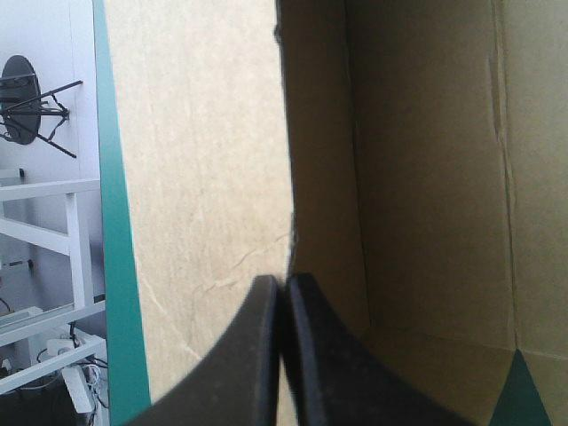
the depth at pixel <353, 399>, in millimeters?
about 64 mm
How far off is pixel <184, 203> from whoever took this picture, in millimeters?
about 141 mm
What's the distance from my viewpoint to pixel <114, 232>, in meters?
about 0.538 m
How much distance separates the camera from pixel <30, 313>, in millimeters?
about 2465 mm
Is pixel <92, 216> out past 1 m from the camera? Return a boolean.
true
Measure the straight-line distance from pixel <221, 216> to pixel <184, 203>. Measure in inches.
about 0.7 in
